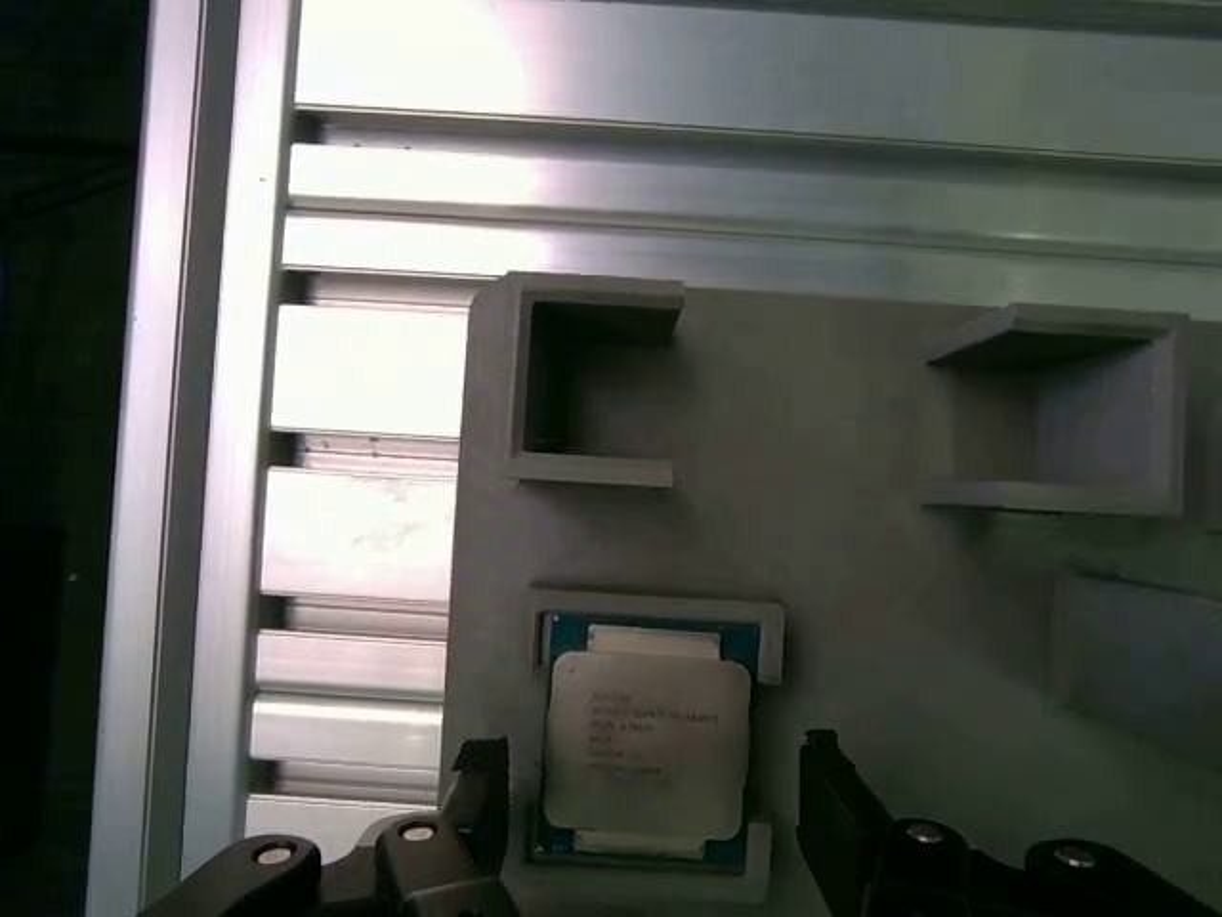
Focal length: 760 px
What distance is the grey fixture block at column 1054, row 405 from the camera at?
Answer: It's 6.7 inches away.
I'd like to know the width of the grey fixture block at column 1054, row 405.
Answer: I'd put it at 2.0 inches.
